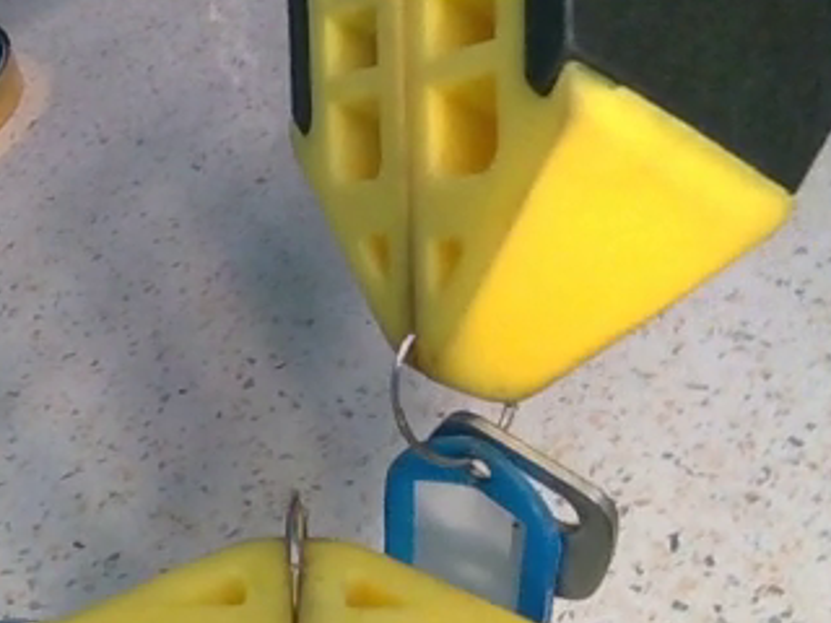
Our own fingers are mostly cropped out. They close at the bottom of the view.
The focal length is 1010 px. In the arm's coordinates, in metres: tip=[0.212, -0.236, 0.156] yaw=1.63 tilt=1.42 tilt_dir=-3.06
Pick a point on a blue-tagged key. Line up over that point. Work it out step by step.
Blue-tagged key: at (479, 530)
Where the gripper would land: below the picture
Gap right in the picture ≈ 0.018 m
Gap up in the picture ≈ 0.020 m
Picture right, in the arm's axes = (cos(yaw), sin(yaw)) = (cos(1.63), sin(1.63)) = (-0.059, 0.998)
Picture up, in the arm's axes = (-sin(yaw), cos(yaw)) = (-0.998, -0.059)
Move = gap right × picture right + gap up × picture up = 0.018 × (-0.059, 0.998) + 0.020 × (-0.998, -0.059) = (-0.021, 0.017) m
Target = tip + move = (0.212, -0.236) + (-0.021, 0.017) = (0.191, -0.219) m
Length of the move = √((-0.021)² + 0.017²) = 0.027 m
Lined up to begin with (within 0.02 m)? 0.027 ≥ 0.02, so no
